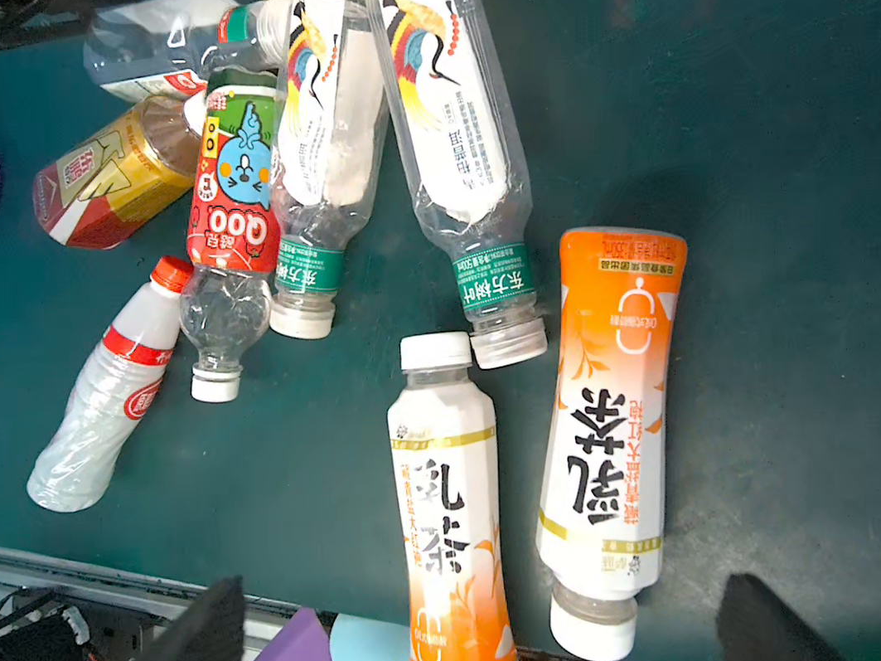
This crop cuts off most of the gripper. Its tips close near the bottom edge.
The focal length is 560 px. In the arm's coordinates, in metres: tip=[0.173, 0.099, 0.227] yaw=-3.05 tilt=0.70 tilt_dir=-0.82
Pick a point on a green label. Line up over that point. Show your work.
Green label: at (493, 274)
Where the gripper would land: (643, 438)
Offset right in the picture ≈ -0.076 m
Offset up in the picture ≈ 0.071 m
Picture right, in the arm's axes = (cos(yaw), sin(yaw)) = (cos(-3.05), sin(-3.05)) = (-0.996, -0.091)
Picture up, in the arm's axes = (-sin(yaw), cos(yaw)) = (0.091, -0.996)
Move = offset right × picture right + offset up × picture up = -0.076 × (-0.996, -0.091) + 0.071 × (0.091, -0.996) = (0.082, -0.064) m
New position = tip + move = (0.173, 0.099) + (0.082, -0.064) = (0.255, 0.035) m
Length of the move = √(0.082² + (-0.064)²) = 0.104 m
Lined up to begin with (within 0.02 m)? 0.104 ≥ 0.02, so no
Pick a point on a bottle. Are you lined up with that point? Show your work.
Bottle: at (123, 371)
Where the gripper would land: (643, 438)
Offset right in the picture ≈ -0.383 m
Offset up in the picture ≈ 0.015 m
Picture right, in the arm's axes = (cos(yaw), sin(yaw)) = (cos(-3.05), sin(-3.05)) = (-0.996, -0.091)
Picture up, in the arm's axes = (-sin(yaw), cos(yaw)) = (0.091, -0.996)
Move = offset right × picture right + offset up × picture up = -0.383 × (-0.996, -0.091) + 0.015 × (0.091, -0.996) = (0.383, 0.020) m
New position = tip + move = (0.173, 0.099) + (0.383, 0.020) = (0.556, 0.119) m
Length of the move = √(0.383² + 0.020²) = 0.384 m
Lined up (within 0.02 m)? 0.384 ≥ 0.02, so no
